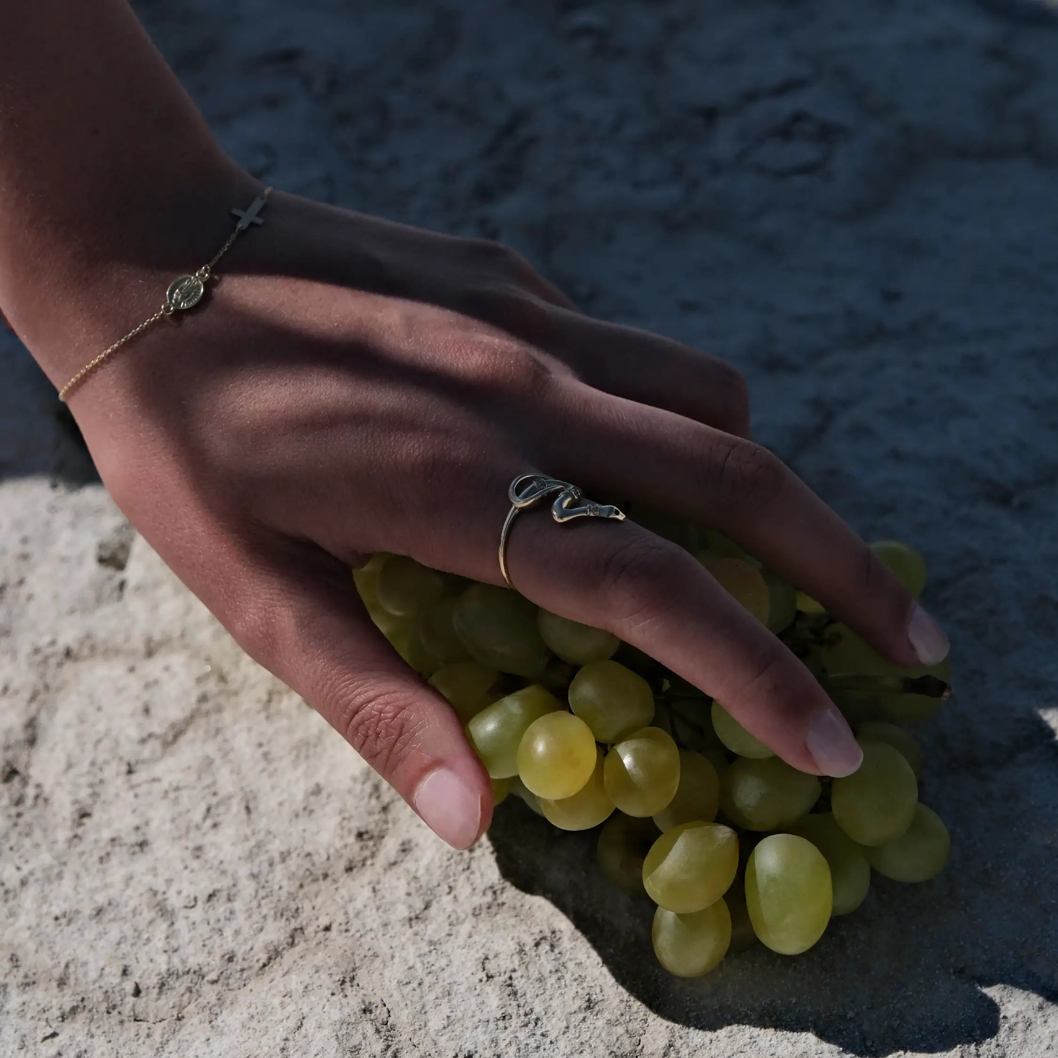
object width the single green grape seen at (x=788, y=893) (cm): 1.6
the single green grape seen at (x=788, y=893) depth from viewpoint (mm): 312
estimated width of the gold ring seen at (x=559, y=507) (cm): 2.1
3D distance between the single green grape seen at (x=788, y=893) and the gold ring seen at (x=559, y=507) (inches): 3.3
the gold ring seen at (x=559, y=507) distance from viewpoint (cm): 32.6
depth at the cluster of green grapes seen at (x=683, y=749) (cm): 33.9
